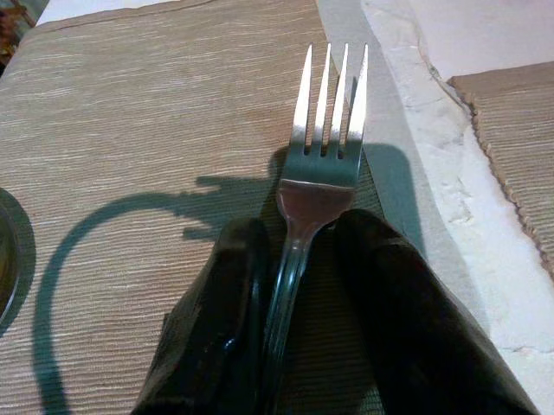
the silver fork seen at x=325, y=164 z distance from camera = 12 centimetres
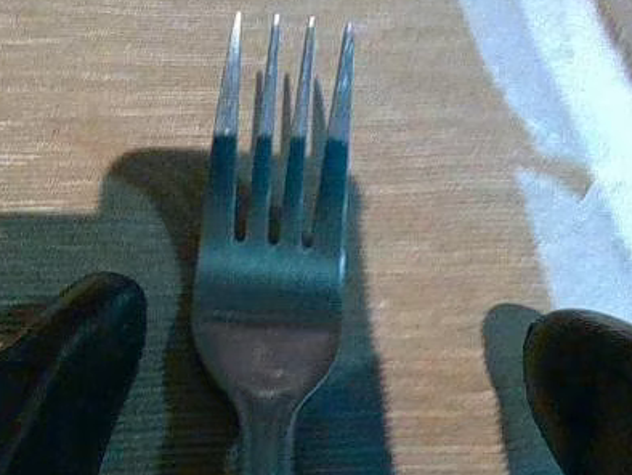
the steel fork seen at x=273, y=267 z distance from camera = 12 centimetres
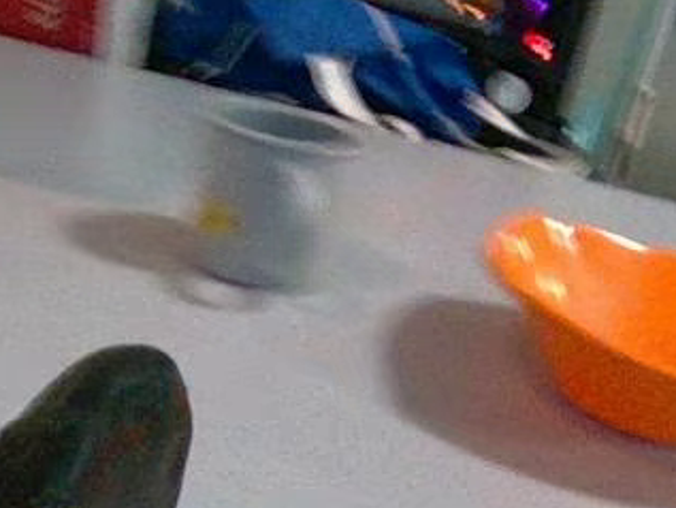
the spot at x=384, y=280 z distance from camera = 50 centimetres
